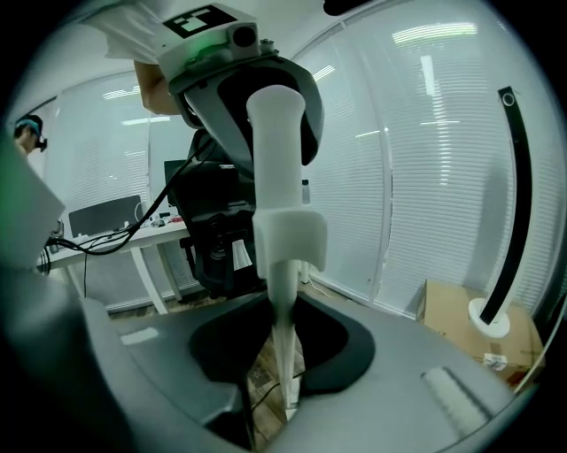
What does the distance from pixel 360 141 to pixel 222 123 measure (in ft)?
3.228

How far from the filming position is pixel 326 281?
1175 millimetres

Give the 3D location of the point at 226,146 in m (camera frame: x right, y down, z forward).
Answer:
(-0.033, -0.047, 0.068)

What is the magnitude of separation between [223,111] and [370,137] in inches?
38.18

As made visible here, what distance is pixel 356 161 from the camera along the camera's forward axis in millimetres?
777

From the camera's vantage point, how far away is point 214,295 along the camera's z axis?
107.0 cm

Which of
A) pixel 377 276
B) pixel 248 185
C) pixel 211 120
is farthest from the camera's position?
pixel 377 276

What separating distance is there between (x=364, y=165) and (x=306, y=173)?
1.680 ft

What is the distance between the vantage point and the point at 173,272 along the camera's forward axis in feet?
3.329

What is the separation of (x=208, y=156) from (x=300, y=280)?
4.175ft

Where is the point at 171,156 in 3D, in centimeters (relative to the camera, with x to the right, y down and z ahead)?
(-98.9, -62.9, 90.2)

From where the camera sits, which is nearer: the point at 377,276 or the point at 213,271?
the point at 213,271

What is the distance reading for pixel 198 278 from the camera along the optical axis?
2.096ft

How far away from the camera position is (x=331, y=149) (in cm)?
89.1

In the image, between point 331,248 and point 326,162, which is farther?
point 331,248

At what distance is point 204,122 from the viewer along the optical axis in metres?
0.064

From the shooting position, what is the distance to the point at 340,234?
0.994 m
